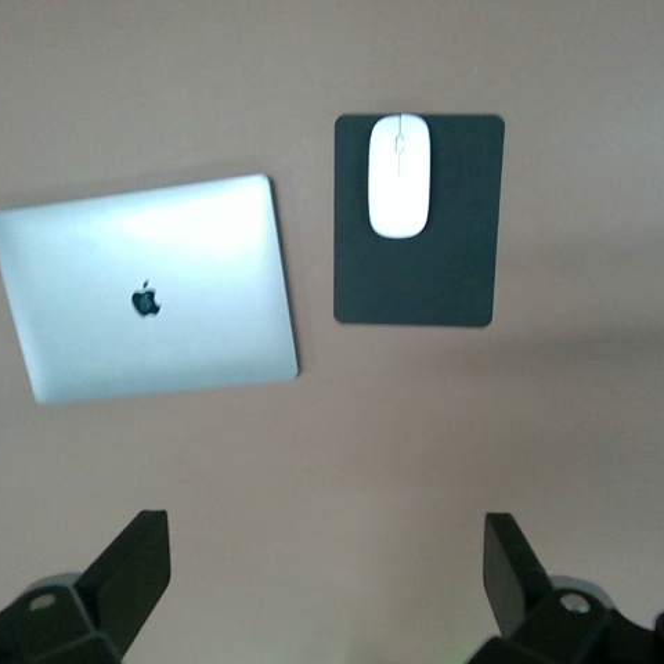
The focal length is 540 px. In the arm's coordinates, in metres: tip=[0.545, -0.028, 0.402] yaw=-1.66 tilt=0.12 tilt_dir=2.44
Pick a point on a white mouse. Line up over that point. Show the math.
White mouse: at (400, 137)
Where the gripper would land: (376, 324)
Gap right in the image ≈ 0.026 m
Gap up in the image ≈ 0.183 m
Image right, in the arm's axes = (cos(yaw), sin(yaw)) = (cos(-1.66), sin(-1.66)) = (-0.089, -0.996)
Image up, in the arm's axes = (-sin(yaw), cos(yaw)) = (0.996, -0.089)
Move = gap right × image right + gap up × image up = 0.026 × (-0.089, -0.996) + 0.183 × (0.996, -0.089) = (0.180, -0.042) m
Target = tip + move = (0.545, -0.028) + (0.180, -0.042) = (0.725, -0.070) m
Distance to move = √(0.180² + (-0.042)²) = 0.185 m
Lined up to begin with (within 0.02 m)? 0.185 ≥ 0.02, so no
